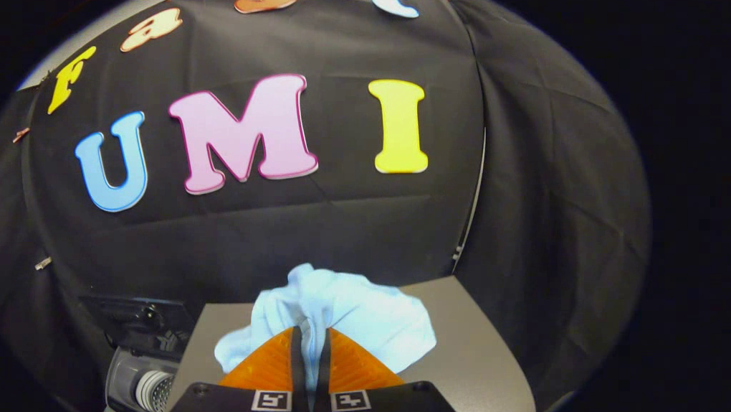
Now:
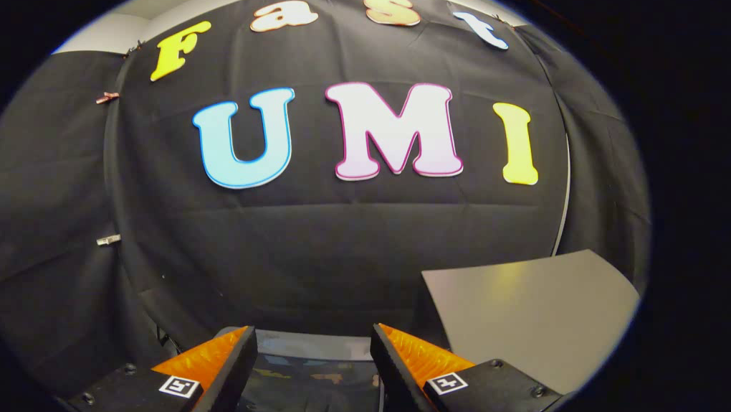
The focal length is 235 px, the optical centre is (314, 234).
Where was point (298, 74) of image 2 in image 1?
[148, 94]
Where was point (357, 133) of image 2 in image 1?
[199, 146]
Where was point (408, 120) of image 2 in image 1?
[249, 123]
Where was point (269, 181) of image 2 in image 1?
[136, 202]
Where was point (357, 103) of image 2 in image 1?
[197, 114]
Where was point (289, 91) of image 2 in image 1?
[139, 114]
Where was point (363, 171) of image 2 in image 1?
[209, 183]
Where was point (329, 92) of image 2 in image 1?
[171, 109]
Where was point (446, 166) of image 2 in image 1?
[297, 165]
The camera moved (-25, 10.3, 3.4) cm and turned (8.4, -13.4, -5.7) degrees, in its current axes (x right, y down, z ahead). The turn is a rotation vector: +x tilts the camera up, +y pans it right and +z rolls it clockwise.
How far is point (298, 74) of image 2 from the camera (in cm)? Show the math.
Same point in image 1: (148, 94)
Lens distortion: too large to triangulate
Estimated depth ≈ 50.9 cm
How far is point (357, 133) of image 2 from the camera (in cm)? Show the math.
Same point in image 1: (199, 146)
Lens distortion: too large to triangulate
Estimated depth ≈ 54.6 cm
